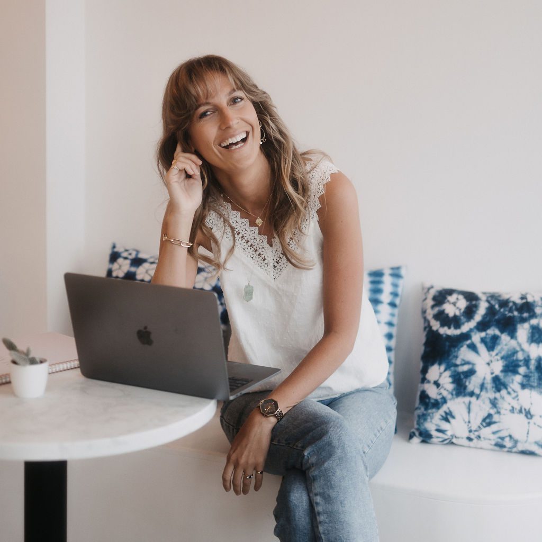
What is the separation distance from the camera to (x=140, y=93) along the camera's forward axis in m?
2.39

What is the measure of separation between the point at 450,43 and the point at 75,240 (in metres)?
1.61

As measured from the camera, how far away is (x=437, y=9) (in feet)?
6.36

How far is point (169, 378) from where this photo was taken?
1.07m

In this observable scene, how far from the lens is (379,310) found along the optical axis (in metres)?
1.98

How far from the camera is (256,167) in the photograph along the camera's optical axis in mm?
1577

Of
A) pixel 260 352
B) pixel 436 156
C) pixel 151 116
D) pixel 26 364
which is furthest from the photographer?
pixel 151 116

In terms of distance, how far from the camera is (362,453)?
4.05 feet

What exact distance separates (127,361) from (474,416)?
105 centimetres

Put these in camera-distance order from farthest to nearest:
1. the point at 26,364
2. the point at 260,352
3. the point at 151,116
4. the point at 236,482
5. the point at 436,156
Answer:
the point at 151,116 → the point at 436,156 → the point at 260,352 → the point at 236,482 → the point at 26,364

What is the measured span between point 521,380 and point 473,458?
26 centimetres

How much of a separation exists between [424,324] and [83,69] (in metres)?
1.69

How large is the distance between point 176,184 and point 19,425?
0.79m

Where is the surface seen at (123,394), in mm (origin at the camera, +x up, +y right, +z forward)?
(-220, -263, 1082)

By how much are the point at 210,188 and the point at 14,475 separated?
3.34 ft

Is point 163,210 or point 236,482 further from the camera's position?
point 163,210

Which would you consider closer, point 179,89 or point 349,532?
point 349,532

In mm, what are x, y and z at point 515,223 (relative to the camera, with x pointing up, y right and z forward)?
(149, 770, 1916)

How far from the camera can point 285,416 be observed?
1.33 meters

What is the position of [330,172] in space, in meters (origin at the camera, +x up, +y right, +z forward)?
(0.25, 0.15, 1.54)

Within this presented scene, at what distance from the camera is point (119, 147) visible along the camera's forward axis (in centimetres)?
245

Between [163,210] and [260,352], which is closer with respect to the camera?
[260,352]

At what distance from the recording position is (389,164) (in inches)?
80.2
